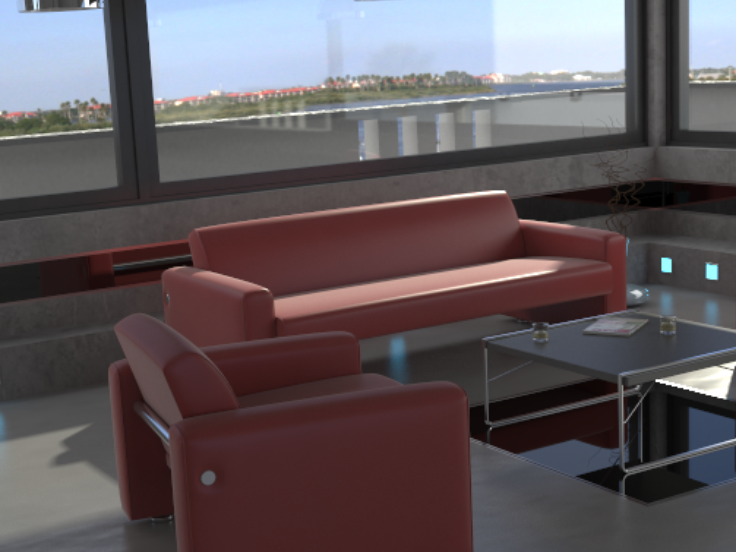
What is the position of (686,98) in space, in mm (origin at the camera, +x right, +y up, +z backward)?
(2423, 1345, -10039)

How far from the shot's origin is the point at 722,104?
9.76m

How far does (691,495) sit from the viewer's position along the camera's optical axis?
17.2 feet

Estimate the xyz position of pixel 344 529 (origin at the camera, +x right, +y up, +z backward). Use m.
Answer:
(-0.08, -0.85, -4.35)

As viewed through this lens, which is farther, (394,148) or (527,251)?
(394,148)

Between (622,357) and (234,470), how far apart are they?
2.28 metres

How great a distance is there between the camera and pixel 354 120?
346 inches

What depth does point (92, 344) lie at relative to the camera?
7.47m

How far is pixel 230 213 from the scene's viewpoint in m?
8.20

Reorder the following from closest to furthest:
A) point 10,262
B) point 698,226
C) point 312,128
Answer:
1. point 10,262
2. point 312,128
3. point 698,226

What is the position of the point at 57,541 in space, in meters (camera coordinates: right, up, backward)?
(-1.22, -1.04, -5.03)

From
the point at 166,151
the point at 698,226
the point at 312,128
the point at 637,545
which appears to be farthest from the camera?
the point at 698,226

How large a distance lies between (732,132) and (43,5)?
5.69 meters

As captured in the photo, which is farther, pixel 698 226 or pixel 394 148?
pixel 698 226

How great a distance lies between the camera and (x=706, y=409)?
6.46m

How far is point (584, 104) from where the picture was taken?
32.4 ft

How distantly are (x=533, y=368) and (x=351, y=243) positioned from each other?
4.24ft

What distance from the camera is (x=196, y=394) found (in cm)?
428

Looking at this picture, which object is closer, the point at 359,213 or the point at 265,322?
the point at 265,322

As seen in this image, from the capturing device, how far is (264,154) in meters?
8.45

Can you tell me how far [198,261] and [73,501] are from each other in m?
2.13

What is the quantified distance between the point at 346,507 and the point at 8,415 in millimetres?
3168

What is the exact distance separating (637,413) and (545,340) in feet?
2.15
